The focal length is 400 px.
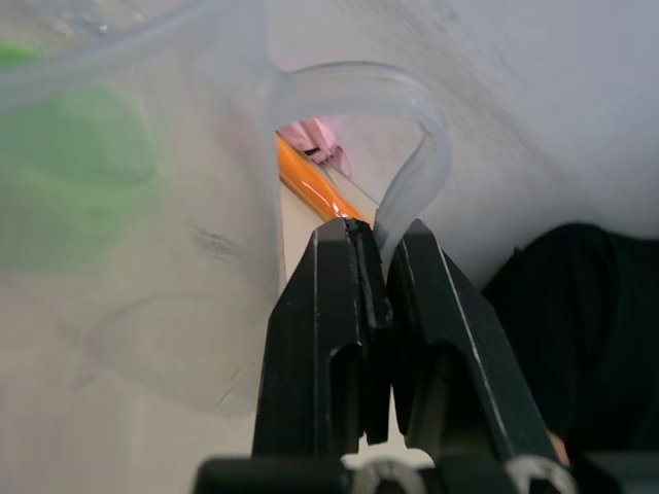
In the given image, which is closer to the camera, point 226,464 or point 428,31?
point 226,464

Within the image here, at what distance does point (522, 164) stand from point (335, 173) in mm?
307

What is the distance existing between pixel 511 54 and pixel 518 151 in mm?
161

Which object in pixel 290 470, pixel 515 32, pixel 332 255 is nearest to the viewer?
pixel 290 470

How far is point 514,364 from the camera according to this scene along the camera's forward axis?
0.060 metres

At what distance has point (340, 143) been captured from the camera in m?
0.575

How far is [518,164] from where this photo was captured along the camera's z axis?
0.641 meters

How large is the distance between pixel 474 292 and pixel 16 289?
0.731 ft

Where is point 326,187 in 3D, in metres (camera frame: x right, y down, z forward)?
(-0.004, -0.067, 0.480)

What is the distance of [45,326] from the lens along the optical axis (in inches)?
7.63

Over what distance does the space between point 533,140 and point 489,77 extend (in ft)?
0.433

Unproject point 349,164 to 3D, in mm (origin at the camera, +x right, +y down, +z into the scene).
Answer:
(29, -119, 601)

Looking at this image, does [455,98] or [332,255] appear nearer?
[332,255]

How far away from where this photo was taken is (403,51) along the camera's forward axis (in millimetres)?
524

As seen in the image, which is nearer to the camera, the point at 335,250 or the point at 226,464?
the point at 226,464

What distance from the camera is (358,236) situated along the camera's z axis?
7.5 centimetres

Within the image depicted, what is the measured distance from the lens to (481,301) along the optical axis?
64mm

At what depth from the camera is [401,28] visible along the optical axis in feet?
1.660

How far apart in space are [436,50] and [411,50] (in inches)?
1.27

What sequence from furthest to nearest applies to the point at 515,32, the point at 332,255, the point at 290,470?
the point at 515,32
the point at 332,255
the point at 290,470

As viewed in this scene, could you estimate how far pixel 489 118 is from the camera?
58.6 centimetres

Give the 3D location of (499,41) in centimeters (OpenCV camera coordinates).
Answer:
(21.6, -25.7, 50.7)

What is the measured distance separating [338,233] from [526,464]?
46 millimetres
